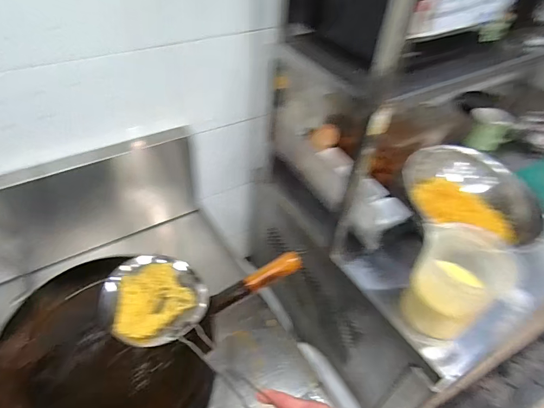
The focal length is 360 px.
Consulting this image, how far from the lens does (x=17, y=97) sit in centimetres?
75.9

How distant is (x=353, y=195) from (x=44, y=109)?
0.737 metres

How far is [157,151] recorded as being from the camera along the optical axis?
141.0 cm

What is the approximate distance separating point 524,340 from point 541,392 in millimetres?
219

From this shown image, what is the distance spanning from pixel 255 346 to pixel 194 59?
2.337 ft

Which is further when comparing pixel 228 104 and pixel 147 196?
pixel 147 196

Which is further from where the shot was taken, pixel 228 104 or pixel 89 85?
pixel 228 104

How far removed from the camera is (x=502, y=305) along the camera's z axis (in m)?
0.705

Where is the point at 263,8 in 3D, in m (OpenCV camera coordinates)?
(-0.021, -0.458, 0.845)

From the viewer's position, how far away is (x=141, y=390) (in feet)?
2.131

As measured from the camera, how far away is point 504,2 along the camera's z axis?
29.42 inches

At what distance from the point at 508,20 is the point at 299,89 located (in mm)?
480

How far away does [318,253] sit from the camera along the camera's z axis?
1031mm

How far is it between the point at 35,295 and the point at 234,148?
629 millimetres

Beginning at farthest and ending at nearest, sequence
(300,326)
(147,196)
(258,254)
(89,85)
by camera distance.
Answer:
(147,196) > (258,254) > (300,326) > (89,85)

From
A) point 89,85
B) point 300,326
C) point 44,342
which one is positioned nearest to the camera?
point 44,342

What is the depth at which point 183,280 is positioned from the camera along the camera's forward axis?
66.9 cm

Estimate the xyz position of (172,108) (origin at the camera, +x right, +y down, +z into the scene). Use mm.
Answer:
(-275, -261, 975)

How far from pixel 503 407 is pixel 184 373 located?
1.452m

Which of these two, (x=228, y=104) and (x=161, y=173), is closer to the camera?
(x=228, y=104)

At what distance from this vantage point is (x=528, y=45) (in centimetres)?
92.6

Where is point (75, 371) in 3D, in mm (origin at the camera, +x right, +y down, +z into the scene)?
(-364, 310, 649)

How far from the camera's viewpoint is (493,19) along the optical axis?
772 mm
